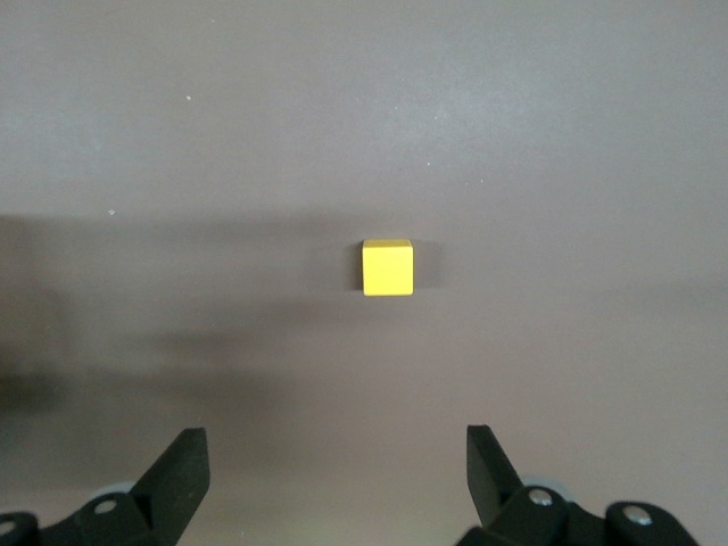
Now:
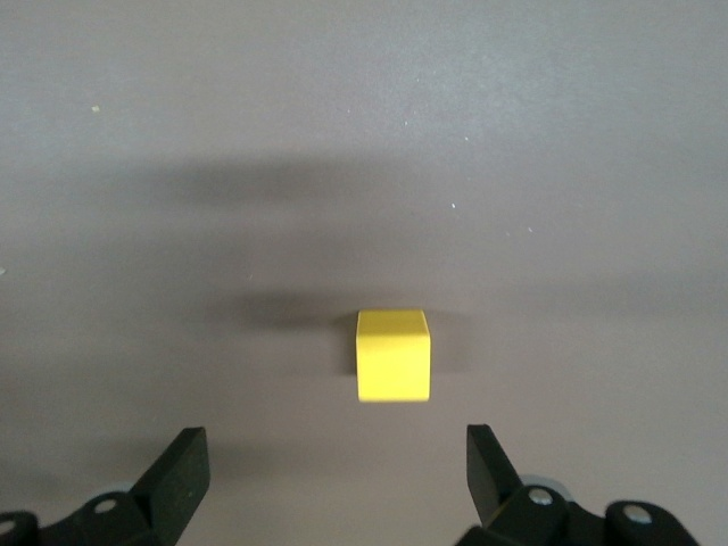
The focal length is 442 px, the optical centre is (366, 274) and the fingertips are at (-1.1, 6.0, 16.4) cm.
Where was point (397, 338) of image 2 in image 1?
[389, 248]
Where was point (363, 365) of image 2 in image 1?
[365, 269]
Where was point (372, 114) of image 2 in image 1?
[373, 101]
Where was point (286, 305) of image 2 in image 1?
[308, 237]
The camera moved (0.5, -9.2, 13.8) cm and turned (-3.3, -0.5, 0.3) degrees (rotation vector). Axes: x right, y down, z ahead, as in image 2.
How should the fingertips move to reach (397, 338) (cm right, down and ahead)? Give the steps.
Same point in image 1: (389, 248)
Lens distortion: small
With the camera's turn undone = (389, 248) rotated by (3.3, 0.5, -0.3) degrees = (393, 222)
Shift in y = 222 − 338 = -116 px
Pixels from centre = 222 − 274 = -52 px
Depth = (focal length × move down − pixels from centre × move ahead) / shift = (442 × (-9.2) − (-52) × 13.8) / (-116) = (-4066.4 − (-717.6)) / (-116) = -3348.8 / (-116) = 28.9 cm
Right of the camera = (x − centre x) × depth / focal length = (397 − 366) × 28.9 / 442 = 2.0 cm
Down from the camera = (y − centre y) × depth / focal length = (338 − 274) × 28.9 / 442 = 4.2 cm
From the fingertips = (right, down, depth) − fingertips = (2.0, 4.2, 28.9) − (-1.1, 6.0, 16.4) = (3.1, -1.8, 12.5) cm
Between the fingers? no
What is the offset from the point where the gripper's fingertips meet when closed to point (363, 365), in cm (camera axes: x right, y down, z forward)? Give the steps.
Same point in image 1: (365, 269)
Lens distortion: small
With the camera's turn undone = (365, 269) rotated by (3.3, 0.5, -0.3) degrees = (369, 243)
Shift in y = 243 − 365 = -122 px
Pixels from centre = 243 − 274 = -31 px
Depth = (focal length × move down − pixels from centre × move ahead) / shift = (442 × (-9.2) − (-31) × 13.8) / (-122) = (-4066.4 − (-427.8)) / (-122) = -3638.6 / (-122) = 29.8 cm
Right of the camera = (x − centre x) × depth / focal length = (363 − 366) × 29.8 / 442 = -0.2 cm
Down from the camera = (y − centre y) × depth / focal length = (365 − 274) × 29.8 / 442 = 6.1 cm
From the fingertips = (right, down, depth) − fingertips = (-0.2, 6.1, 29.8) − (-1.1, 6.0, 16.4) = (0.9, 0.1, 13.4) cm
Between the fingers? no
